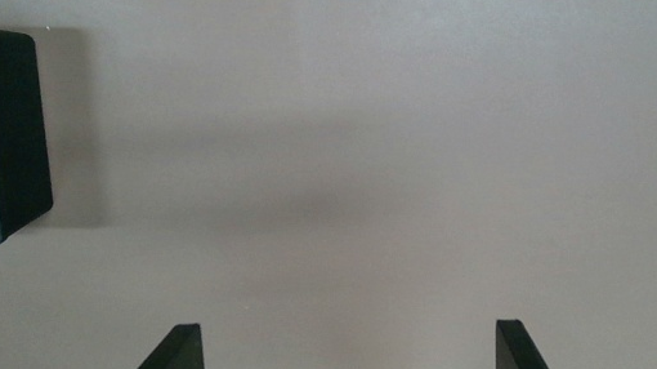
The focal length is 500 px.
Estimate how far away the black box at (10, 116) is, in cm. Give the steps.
Physical size: about 22.4 cm
Endpoints: (10, 32), (10, 234)
Apparent size = 234 - 32 = 202 px
Depth = focal length * physical size / apparent size = 500 * 22.4 / 202 = 55.4 cm
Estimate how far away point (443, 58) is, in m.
0.60
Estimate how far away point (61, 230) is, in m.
0.65
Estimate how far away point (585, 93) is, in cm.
60.0
